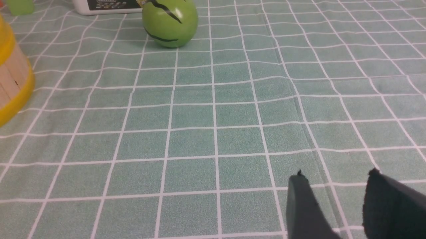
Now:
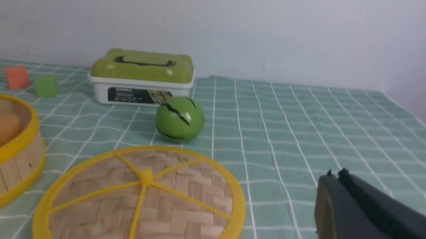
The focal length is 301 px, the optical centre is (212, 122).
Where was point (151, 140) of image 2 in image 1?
[143, 48]
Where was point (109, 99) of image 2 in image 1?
[90, 8]
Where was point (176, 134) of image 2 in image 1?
[169, 36]
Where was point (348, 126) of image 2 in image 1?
[361, 11]
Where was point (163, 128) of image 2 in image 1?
[152, 31]
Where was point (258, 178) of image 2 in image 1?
[262, 76]
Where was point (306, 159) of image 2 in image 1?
[315, 51]
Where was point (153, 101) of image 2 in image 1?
[139, 4]
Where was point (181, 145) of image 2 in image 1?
[177, 50]
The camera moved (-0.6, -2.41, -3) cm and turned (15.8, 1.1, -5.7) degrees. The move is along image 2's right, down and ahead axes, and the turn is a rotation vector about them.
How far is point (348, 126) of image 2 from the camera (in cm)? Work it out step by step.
Match in image 1: (361, 11)
Lens distortion: small
Without the rotation = (361, 11) rotated by (-15.8, -1.1, 5.7) degrees = (352, 113)
Shift in y = 113 - 126 = -13 px
Pixels from centre = 113 - 122 = -9 px
Depth = (focal length × move down - pixels from centre × move ahead) / shift = (301 × (-2.41) - (-9) × (-3)) / (-13) = (-725.41 - 27) / (-13) = -752.41 / (-13) = 57.9 cm
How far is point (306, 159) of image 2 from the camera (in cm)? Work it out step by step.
Match in image 1: (315, 51)
Lens distortion: small
Without the rotation = (315, 51) rotated by (-15.8, -1.1, 5.7) degrees = (309, 145)
Shift in y = 145 - 159 = -14 px
Pixels from centre = 145 - 122 = 23 px
Depth = (focal length × move down - pixels from centre × move ahead) / shift = (301 × (-2.41) - 23 × (-3)) / (-14) = (-725.41 - (-69)) / (-14) = -656.41 / (-14) = 46.9 cm
